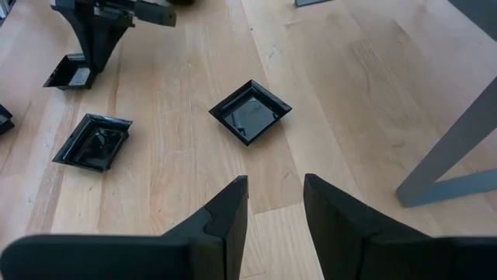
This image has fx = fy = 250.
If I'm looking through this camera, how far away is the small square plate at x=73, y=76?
33.7 centimetres.
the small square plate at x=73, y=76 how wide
5.2 centimetres.
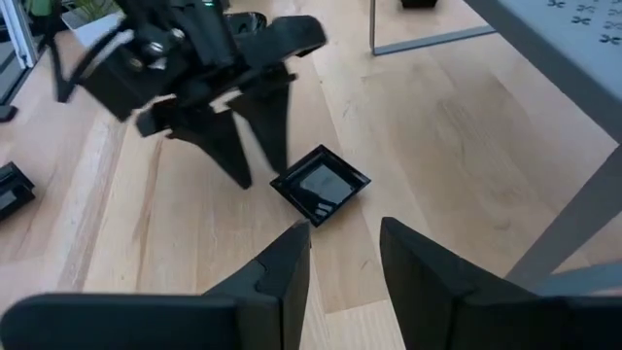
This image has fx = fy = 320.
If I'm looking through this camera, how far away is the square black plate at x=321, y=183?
27.5 centimetres.
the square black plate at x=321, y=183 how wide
6.0 centimetres.
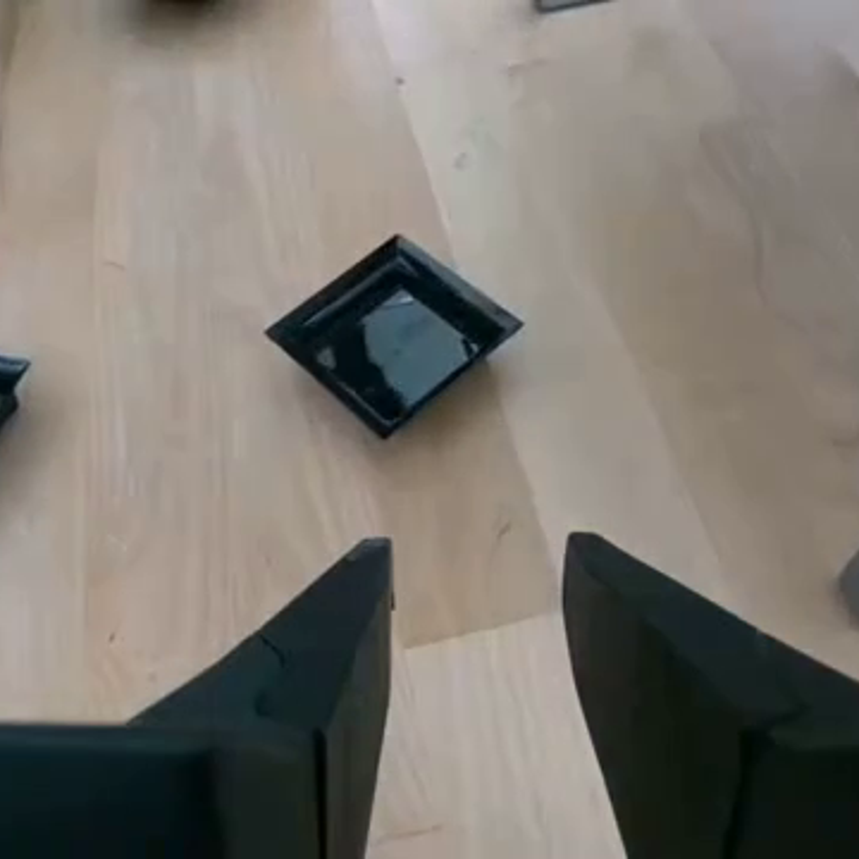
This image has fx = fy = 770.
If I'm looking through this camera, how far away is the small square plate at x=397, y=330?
27.2 centimetres.
